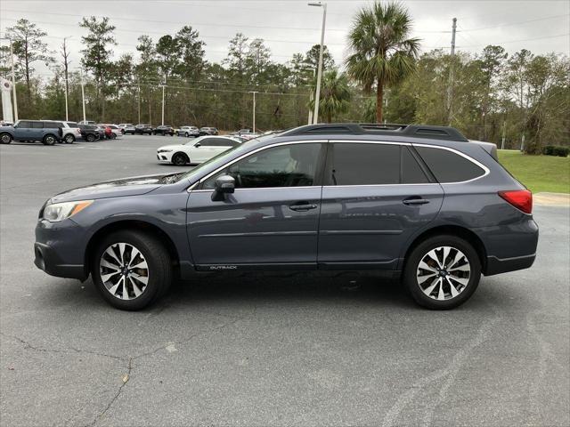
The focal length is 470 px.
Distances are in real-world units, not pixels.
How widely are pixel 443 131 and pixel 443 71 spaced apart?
3316cm

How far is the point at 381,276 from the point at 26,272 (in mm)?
4043

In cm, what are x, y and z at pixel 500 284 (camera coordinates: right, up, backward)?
(253, -83, -548)

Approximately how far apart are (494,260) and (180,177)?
10.4 ft

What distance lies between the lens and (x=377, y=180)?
4.45 meters

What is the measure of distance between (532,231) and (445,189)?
948 millimetres

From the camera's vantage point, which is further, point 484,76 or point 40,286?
point 484,76

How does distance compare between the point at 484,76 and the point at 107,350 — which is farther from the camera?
the point at 484,76

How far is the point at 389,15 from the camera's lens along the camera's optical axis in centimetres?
2306

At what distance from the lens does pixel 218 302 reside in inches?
183

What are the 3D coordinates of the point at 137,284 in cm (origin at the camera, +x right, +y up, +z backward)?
(-136, -65, -432)

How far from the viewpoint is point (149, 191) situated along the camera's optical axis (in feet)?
14.3

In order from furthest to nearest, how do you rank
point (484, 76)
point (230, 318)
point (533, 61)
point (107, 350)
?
point (484, 76) > point (533, 61) > point (230, 318) > point (107, 350)

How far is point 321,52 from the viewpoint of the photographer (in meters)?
27.1

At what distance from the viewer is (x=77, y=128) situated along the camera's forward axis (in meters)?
38.5

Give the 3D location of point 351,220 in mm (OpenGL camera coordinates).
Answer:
(613, -62, -4316)

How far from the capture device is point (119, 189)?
14.5 feet

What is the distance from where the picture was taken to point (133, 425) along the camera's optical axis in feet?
8.89

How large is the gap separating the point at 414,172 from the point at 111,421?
3.29 metres

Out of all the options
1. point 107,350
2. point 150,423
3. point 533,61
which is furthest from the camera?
point 533,61

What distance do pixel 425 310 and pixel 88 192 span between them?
135 inches

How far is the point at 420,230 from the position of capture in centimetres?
439

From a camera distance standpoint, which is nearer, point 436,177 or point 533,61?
point 436,177
